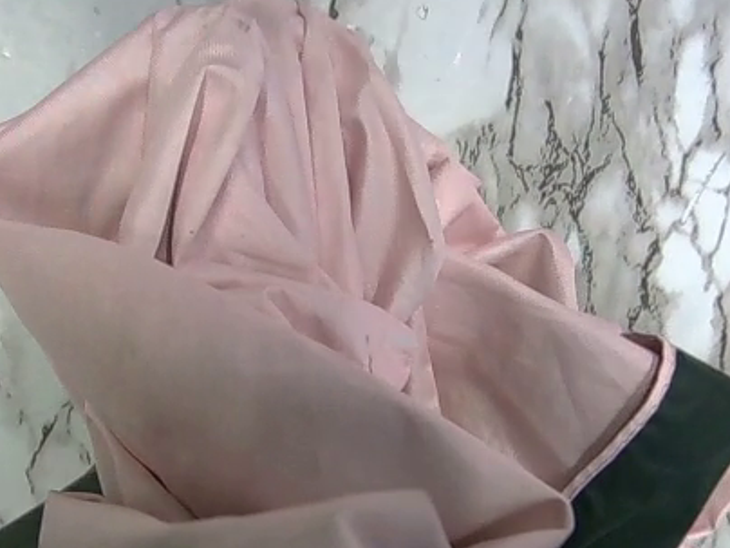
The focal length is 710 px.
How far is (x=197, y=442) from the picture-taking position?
0.230ft

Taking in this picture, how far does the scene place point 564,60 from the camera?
0.16 meters

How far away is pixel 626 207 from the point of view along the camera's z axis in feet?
0.55

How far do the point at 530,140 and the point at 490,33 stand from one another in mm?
24

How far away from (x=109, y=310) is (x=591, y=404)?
79 millimetres

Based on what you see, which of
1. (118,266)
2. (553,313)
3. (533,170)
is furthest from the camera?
(533,170)

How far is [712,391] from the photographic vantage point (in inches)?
4.76

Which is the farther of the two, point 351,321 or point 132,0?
point 132,0

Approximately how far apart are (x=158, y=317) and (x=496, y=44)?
11.3 centimetres

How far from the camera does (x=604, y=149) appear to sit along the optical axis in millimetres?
166

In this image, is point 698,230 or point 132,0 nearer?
point 132,0

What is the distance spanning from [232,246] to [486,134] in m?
0.09

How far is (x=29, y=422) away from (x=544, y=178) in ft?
0.41

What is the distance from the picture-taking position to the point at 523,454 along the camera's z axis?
0.11 meters

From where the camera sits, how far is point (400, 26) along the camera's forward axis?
6.05 inches

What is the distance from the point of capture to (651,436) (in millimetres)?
118

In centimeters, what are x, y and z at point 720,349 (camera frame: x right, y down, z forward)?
(8.5, 1.9, 17.8)

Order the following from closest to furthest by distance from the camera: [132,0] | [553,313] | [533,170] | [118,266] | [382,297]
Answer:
[118,266]
[382,297]
[553,313]
[132,0]
[533,170]

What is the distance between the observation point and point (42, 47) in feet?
0.46

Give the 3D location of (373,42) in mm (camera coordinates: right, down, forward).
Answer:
(1, -47, 152)

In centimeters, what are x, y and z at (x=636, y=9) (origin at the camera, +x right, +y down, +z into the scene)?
(5.8, -5.6, 16.4)

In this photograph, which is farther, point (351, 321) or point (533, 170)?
point (533, 170)

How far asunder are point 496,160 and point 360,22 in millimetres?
41
